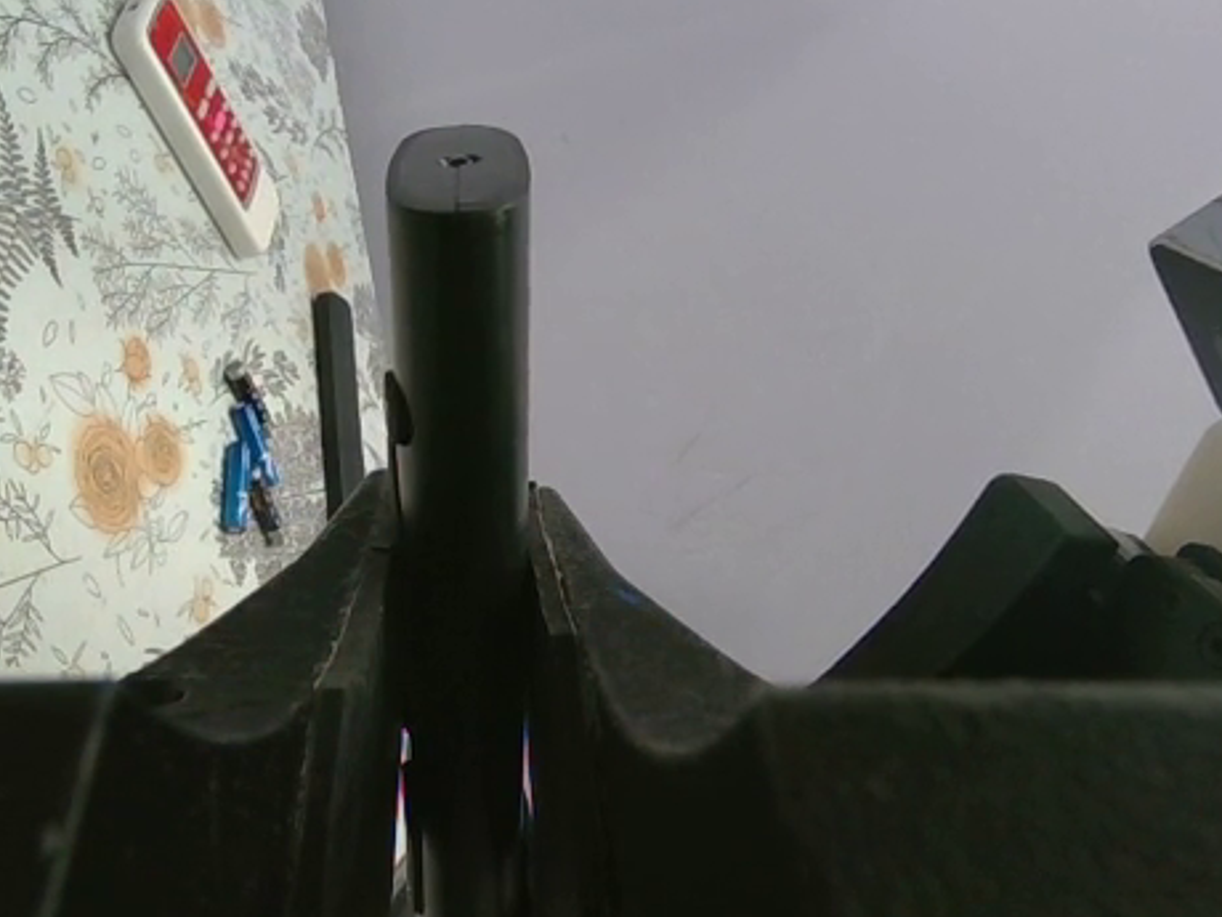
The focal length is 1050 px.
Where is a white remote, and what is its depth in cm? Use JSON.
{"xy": [158, 51], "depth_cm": 46.0}
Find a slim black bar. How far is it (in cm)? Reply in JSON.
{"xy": [458, 184], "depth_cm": 9.0}
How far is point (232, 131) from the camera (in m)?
0.52
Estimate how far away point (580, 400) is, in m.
0.77
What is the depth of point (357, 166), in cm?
79.8
